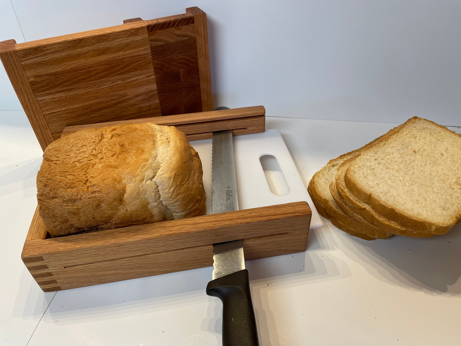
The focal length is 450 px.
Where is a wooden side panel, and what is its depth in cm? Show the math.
Location: (168, 234)
Endpoints: (21, 257), (309, 213)
Apparent span = sqrt((309 - 21)^2 + (257 - 213)^2) = 291 px
Actual span ≈ 31.7 cm
Depth = focal length * actual span / apparent span = 450 * 31.7 / 291 = 49.0 cm
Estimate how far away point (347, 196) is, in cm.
54.6
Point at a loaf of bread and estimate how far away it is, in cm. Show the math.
Location: (118, 178)
Endpoints: (37, 188), (201, 169)
Apparent span = sqrt((201 - 37)^2 + (188 - 169)^2) = 165 px
Actual span ≈ 18.2 cm
Depth = focal length * actual span / apparent span = 450 * 18.2 / 165 = 49.6 cm
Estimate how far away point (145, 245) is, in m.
0.485
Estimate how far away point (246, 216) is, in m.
0.488
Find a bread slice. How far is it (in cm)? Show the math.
Location: (368, 208)
Endpoints: (334, 182), (431, 236)
Apparent span = sqrt((431 - 334)^2 + (236 - 182)^2) = 111 px
Actual span ≈ 13.3 cm
Depth = focal length * actual span / apparent span = 450 * 13.3 / 111 = 53.9 cm
